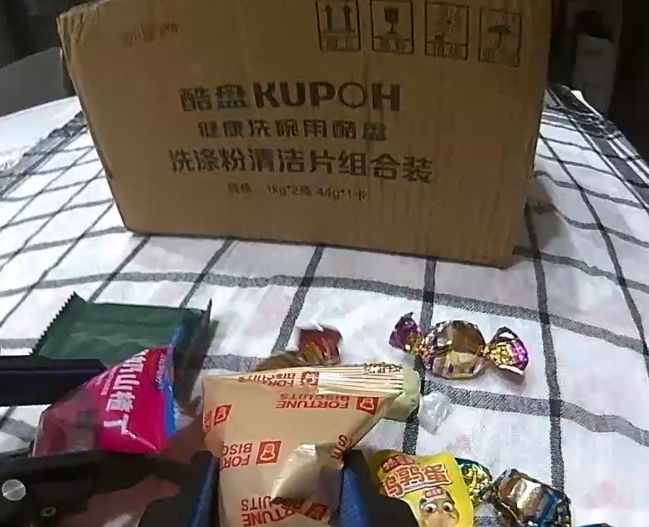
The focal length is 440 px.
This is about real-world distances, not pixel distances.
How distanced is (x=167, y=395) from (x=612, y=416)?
0.574 feet

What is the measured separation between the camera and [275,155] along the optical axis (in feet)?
0.690

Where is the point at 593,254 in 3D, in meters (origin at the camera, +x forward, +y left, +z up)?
(0.235, -0.165, 0.013)

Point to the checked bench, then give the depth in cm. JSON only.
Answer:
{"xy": [591, 367], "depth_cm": 17.1}

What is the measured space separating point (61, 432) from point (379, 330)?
5.40 inches

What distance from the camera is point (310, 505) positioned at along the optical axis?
3.65 inches

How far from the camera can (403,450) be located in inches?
5.81

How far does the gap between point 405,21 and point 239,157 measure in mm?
106

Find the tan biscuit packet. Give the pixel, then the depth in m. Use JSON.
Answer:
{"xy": [291, 445], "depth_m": 0.103}

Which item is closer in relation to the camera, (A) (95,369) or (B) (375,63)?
(A) (95,369)

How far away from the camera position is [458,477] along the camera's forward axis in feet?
0.407

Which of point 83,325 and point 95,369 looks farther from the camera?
point 83,325

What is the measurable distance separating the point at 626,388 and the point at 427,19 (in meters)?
0.176

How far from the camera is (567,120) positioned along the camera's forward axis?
0.433 m

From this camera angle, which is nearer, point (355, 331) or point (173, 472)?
point (173, 472)

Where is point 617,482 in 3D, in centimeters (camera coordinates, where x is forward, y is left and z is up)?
(12.7, -11.7, -7.6)

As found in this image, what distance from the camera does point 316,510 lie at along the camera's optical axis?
93 mm

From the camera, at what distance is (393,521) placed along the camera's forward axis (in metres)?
0.080

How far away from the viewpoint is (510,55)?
0.502 ft
